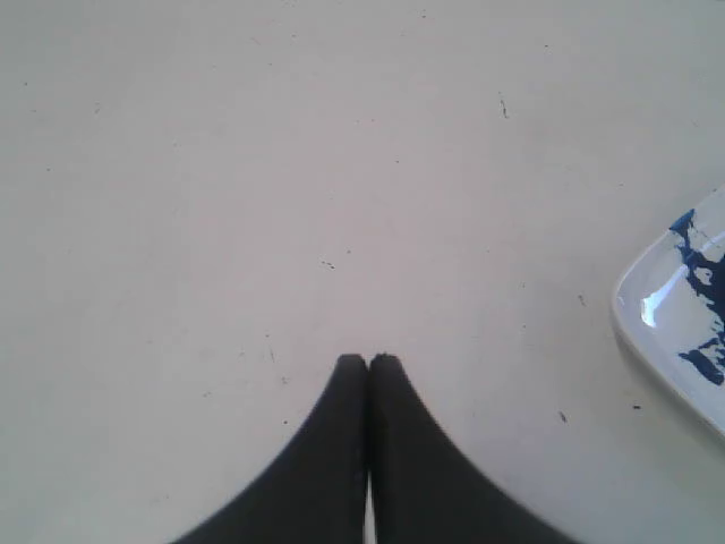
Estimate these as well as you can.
Relative to the camera, the spot at pixel (x=654, y=76) sits at a depth of fifty-two centimetres.
The actual distance between the spot at pixel (x=654, y=76) and the spot at pixel (x=224, y=416) is close to forty-eight centimetres.
Relative to the camera, the spot at pixel (x=185, y=338) sits at a depth of twenty-nine centimetres.
In this image, the depth of the spot at pixel (x=178, y=366) is roughly twenty-eight centimetres.
Of the spot at pixel (x=105, y=235) and the spot at pixel (x=224, y=416), the one nearer the lens is the spot at pixel (x=224, y=416).
